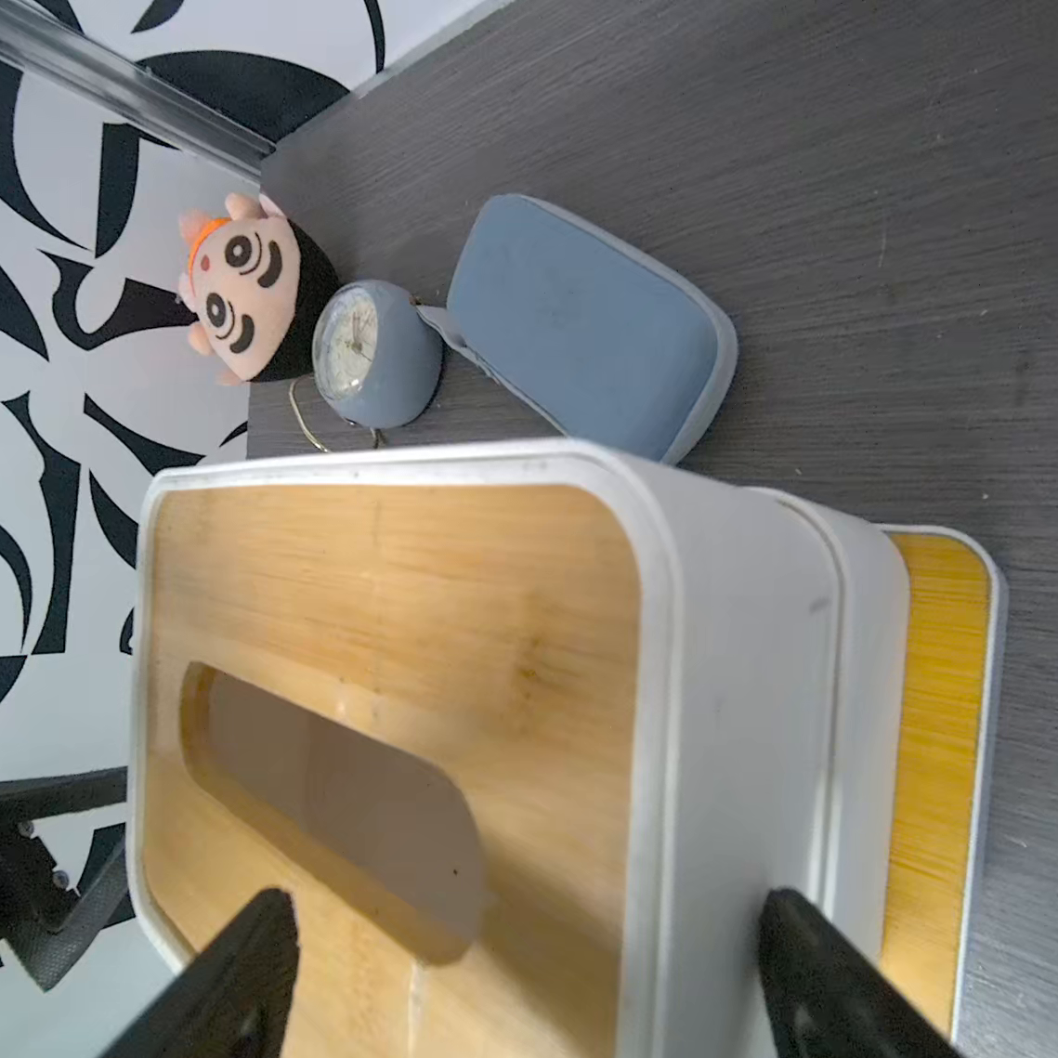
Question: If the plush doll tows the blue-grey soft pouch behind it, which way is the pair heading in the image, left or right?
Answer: left

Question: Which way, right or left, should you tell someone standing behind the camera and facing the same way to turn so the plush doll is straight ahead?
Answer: left

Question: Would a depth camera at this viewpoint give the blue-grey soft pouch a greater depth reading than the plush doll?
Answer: no

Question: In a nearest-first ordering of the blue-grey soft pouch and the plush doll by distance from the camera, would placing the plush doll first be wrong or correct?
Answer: wrong

